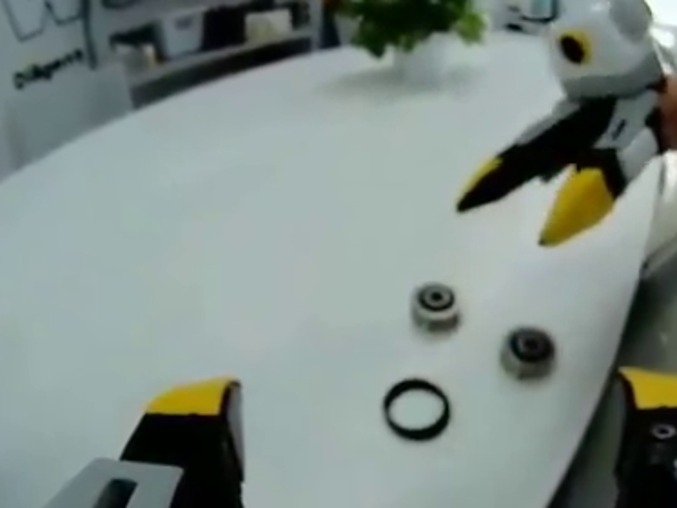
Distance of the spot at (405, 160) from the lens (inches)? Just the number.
21.3
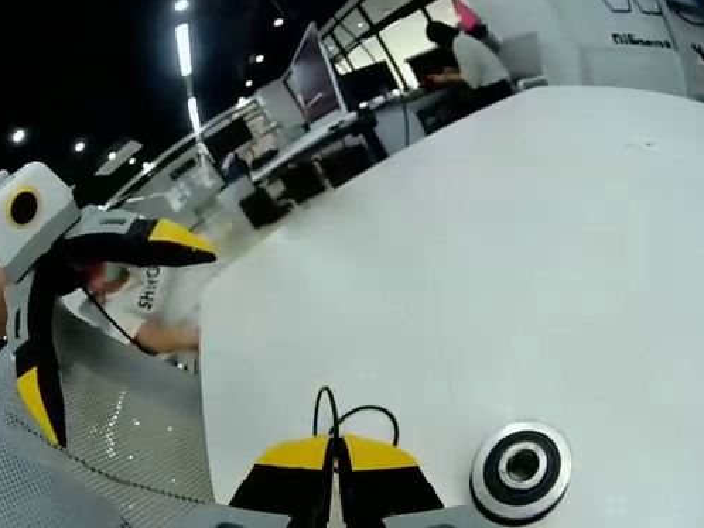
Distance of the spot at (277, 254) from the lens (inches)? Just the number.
17.0
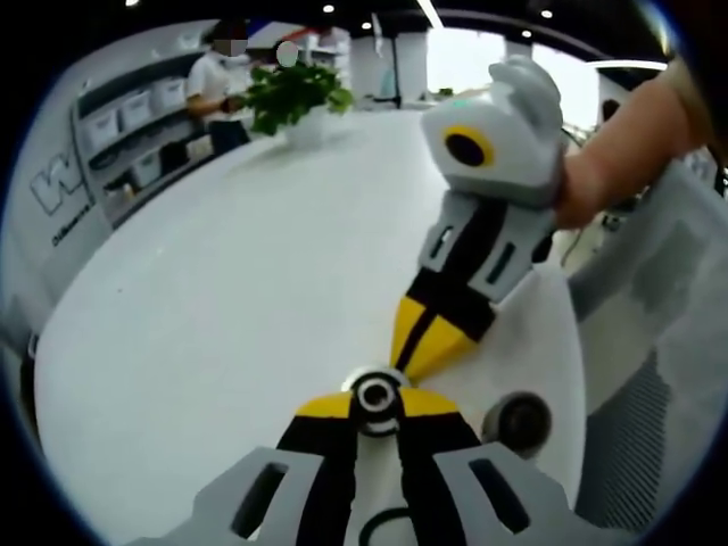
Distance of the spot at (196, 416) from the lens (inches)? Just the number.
4.8
